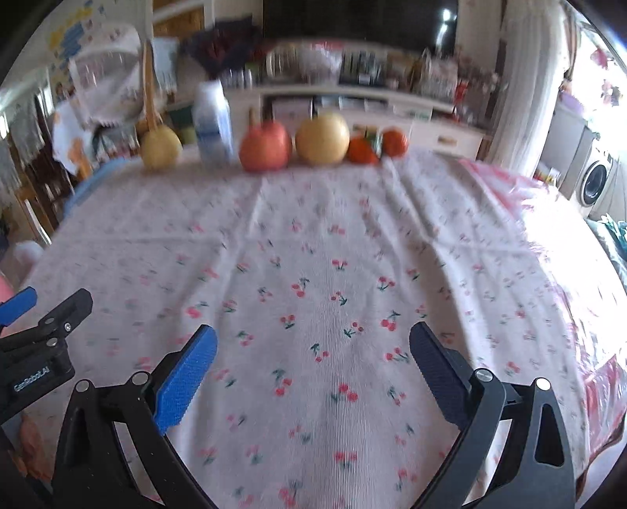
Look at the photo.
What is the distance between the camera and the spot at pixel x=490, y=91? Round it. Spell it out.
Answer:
Thirty-seven inches.
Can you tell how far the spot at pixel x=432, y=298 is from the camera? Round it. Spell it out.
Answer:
Seven inches.
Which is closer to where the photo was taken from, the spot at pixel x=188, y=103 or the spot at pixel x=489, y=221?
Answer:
The spot at pixel x=489, y=221.
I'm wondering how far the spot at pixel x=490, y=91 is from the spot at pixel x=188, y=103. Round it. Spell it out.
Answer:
Seventy-five inches.
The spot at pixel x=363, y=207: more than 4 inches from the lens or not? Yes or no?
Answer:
Yes.
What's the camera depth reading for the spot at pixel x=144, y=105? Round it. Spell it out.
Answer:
Thirty-four inches.
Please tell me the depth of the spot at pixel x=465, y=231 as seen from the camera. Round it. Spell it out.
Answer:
Ten inches.
